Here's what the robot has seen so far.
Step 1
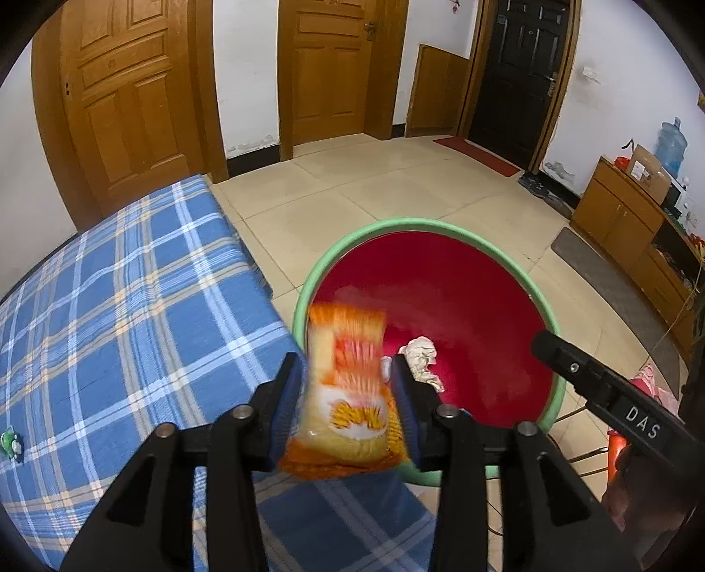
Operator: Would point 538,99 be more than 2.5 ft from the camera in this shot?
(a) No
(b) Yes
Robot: (b) Yes
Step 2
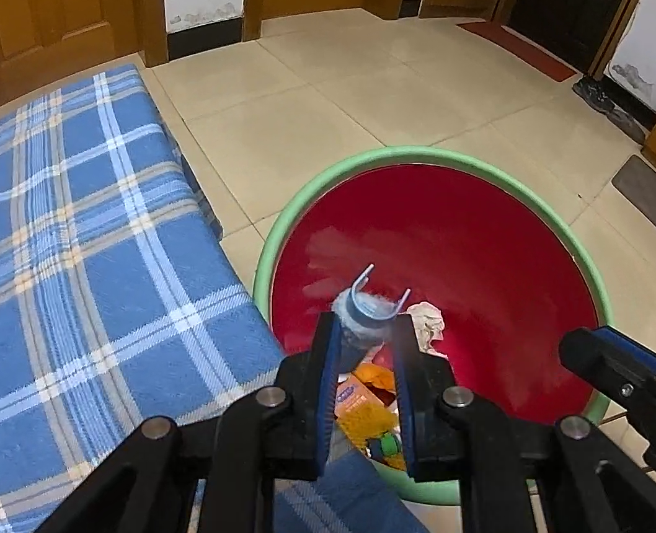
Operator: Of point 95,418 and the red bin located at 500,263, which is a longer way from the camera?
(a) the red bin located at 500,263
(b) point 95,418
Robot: (a) the red bin located at 500,263
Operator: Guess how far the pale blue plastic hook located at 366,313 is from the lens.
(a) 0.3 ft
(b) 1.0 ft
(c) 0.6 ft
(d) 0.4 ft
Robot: (d) 0.4 ft
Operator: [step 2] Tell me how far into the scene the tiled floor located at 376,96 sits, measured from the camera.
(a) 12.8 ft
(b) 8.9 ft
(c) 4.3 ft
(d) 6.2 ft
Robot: (c) 4.3 ft
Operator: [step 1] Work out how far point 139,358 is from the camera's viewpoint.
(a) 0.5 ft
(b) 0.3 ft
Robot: (a) 0.5 ft
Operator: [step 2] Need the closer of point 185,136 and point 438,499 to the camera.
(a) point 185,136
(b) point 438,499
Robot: (b) point 438,499
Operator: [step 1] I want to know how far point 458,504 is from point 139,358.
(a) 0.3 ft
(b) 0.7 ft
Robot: (b) 0.7 ft
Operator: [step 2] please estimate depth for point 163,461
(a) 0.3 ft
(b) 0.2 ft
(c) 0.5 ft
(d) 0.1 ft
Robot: (b) 0.2 ft
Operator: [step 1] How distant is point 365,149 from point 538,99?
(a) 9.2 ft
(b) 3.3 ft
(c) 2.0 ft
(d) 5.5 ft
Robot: (d) 5.5 ft
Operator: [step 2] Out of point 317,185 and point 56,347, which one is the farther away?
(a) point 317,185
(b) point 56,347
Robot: (a) point 317,185
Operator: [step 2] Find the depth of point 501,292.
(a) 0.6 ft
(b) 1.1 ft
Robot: (b) 1.1 ft
